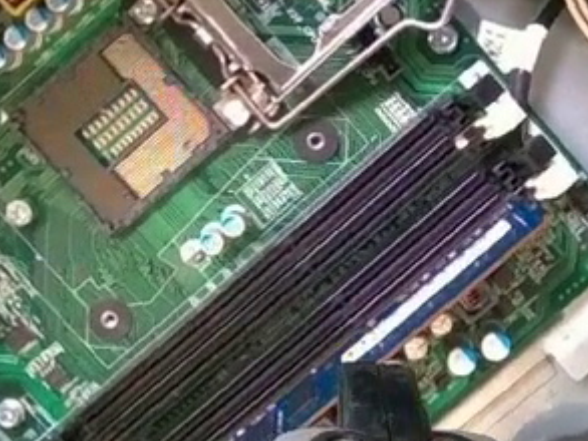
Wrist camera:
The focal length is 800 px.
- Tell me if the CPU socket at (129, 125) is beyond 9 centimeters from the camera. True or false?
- True.
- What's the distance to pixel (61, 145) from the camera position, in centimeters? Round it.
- 21 centimeters.
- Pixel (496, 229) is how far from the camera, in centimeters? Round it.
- 19 centimeters.
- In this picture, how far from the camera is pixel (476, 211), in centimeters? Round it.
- 21 centimeters.
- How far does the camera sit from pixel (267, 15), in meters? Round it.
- 0.21 meters.
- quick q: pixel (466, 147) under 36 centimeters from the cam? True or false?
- True.
